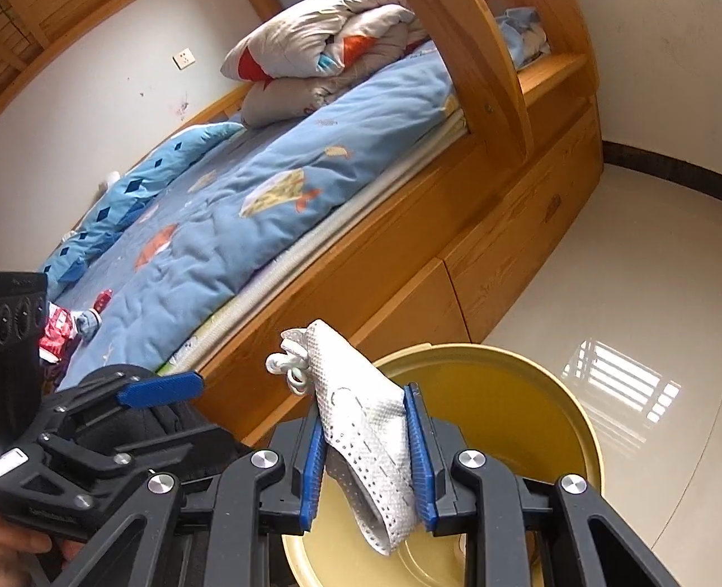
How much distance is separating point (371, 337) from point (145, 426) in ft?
0.96

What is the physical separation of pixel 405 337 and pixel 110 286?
0.67m

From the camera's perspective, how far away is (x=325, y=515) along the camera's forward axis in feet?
1.01

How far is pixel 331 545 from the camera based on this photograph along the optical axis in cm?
28.5

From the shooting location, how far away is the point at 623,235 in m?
0.62

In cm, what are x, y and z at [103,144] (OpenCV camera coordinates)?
(-116.7, -69.5, 112.2)

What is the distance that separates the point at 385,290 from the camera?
451 millimetres

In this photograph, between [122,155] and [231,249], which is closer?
[231,249]

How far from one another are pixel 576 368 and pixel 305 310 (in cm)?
46.4

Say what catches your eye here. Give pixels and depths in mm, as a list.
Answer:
- white perforated pouch (364,426): 91 mm

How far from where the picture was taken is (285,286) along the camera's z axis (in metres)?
0.39

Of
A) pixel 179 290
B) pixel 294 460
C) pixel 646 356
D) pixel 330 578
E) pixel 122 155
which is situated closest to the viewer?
pixel 294 460

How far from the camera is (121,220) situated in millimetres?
1126

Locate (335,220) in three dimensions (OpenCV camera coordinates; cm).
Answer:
(-3.0, -8.8, 40.6)

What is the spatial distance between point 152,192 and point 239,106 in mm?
597

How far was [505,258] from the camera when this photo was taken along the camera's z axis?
570 mm

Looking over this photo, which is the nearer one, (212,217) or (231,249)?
(231,249)

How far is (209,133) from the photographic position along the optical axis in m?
1.22
